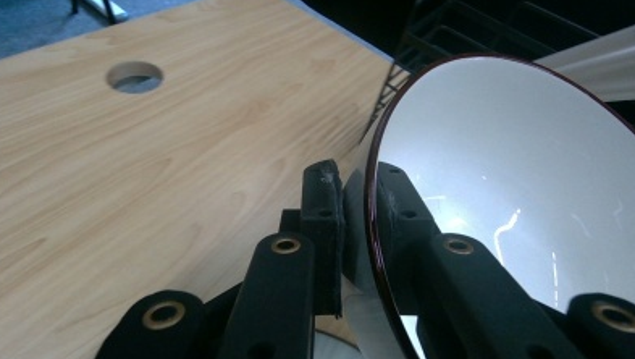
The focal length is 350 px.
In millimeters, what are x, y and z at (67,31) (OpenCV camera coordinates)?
(-926, -547, 1290)

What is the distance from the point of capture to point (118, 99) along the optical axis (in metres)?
0.311

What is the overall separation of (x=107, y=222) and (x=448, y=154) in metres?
0.222

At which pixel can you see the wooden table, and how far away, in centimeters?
[138, 172], 26.8 centimeters

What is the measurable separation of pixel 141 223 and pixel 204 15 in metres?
0.289

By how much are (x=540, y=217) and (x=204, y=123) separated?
26.3 centimetres

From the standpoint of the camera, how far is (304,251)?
0.070 m

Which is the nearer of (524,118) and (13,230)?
(524,118)

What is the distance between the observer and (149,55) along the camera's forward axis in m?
0.355

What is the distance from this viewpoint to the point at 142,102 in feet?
1.030

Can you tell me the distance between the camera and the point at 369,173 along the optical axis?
89mm

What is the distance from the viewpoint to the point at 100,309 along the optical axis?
0.675ft

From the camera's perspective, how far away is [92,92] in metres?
0.309

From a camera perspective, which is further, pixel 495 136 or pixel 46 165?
pixel 46 165

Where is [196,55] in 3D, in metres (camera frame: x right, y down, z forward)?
(-0.128, -0.131, 0.370)

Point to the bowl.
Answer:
(524, 186)

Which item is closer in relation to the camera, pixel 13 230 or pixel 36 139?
pixel 13 230

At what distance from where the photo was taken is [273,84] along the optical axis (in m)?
0.366

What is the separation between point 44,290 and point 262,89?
242 mm
